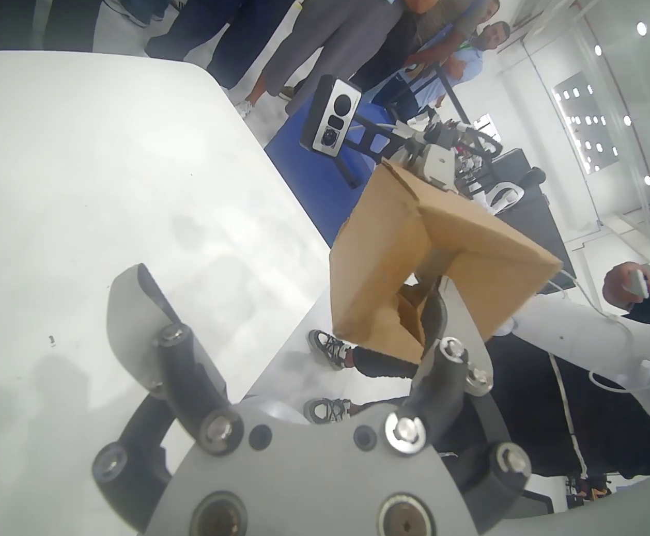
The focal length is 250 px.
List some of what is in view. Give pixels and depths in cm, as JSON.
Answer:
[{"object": "carton", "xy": [376, 263], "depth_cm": 11.4}]

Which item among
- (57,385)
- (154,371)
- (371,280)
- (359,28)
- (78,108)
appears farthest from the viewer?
(359,28)

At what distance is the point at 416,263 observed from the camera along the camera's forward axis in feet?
0.369

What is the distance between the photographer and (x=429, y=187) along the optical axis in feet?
0.461

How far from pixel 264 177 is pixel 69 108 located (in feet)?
1.129

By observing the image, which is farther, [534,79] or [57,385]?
[534,79]

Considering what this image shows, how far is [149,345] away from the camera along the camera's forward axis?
7.2 centimetres

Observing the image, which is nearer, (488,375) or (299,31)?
(488,375)

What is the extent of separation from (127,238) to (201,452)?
366 millimetres

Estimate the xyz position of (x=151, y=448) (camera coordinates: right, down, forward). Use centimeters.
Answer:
(-4.9, 5.1, 6.5)

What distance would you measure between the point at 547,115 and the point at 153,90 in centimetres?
677.1

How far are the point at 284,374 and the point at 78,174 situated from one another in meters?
1.126

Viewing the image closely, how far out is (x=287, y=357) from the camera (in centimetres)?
125.3

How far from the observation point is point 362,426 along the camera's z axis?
0.201ft

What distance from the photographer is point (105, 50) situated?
1.037 m

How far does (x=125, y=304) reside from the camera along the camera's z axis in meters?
0.073

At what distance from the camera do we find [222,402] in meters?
0.067

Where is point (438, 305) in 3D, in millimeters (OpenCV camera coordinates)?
(48, 16, 106)
